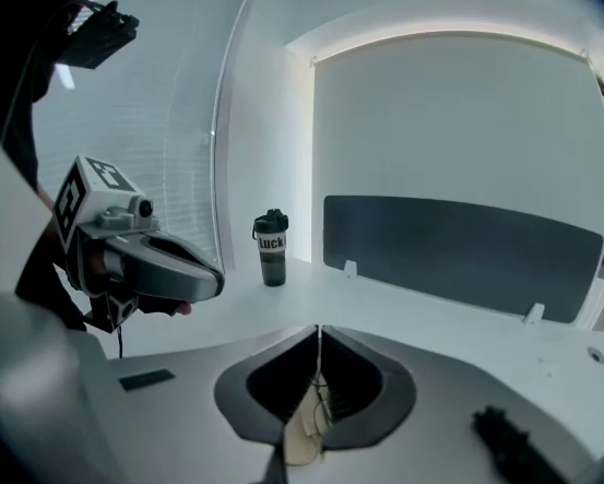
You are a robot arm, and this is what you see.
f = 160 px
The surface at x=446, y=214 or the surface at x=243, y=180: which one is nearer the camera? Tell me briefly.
the surface at x=446, y=214
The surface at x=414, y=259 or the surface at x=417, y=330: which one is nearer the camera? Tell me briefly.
the surface at x=417, y=330
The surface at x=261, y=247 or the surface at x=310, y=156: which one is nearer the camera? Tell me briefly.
the surface at x=261, y=247
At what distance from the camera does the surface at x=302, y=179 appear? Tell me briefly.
72cm, roughly.
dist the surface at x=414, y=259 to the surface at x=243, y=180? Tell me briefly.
Around 59cm.
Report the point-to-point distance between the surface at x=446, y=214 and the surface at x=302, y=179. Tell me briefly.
Straight line: 59cm.
